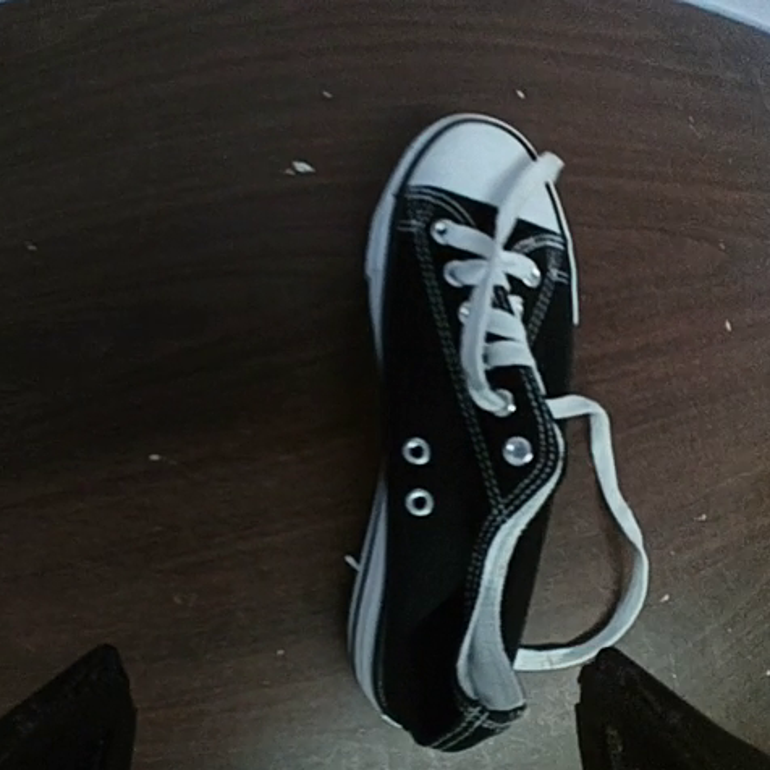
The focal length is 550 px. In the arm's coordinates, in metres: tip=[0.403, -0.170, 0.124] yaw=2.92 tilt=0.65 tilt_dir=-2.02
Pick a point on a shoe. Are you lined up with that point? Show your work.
Shoe: at (471, 274)
Spot straight below the gripper: (306, 599)
Gap right in the image ≈ 0.052 m
Gap up in the image ≈ 0.116 m
Image right, in the arm's axes = (cos(yaw), sin(yaw)) = (cos(2.92), sin(2.92)) = (-0.976, 0.220)
Image up, in the arm's axes = (-sin(yaw), cos(yaw)) = (-0.220, -0.976)
Move = gap right × image right + gap up × image up = 0.052 × (-0.976, 0.220) + 0.116 × (-0.220, -0.976) = (-0.076, -0.102) m
Goal = tip + move = (0.403, -0.170) + (-0.076, -0.102) = (0.327, -0.272) m
Length of the move = √((-0.076)² + (-0.102)²) = 0.127 m
Lined up (within 0.02 m)? 0.127 ≥ 0.02, so no
